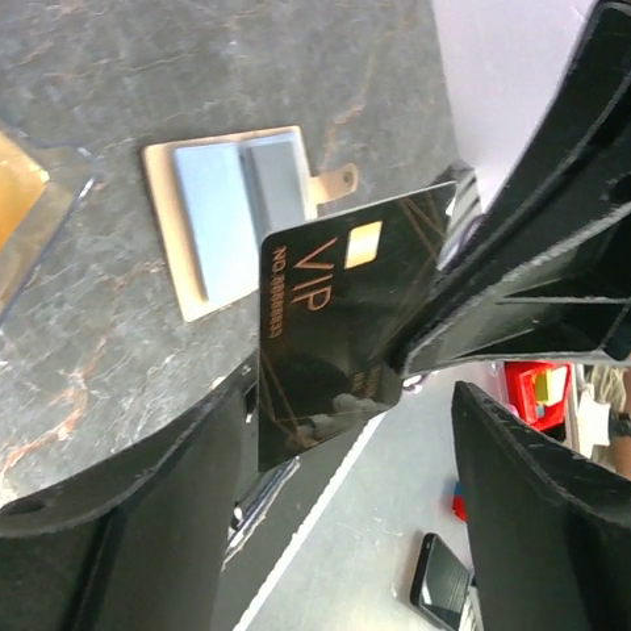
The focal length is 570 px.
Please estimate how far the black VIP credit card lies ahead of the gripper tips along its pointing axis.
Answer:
0.5 in
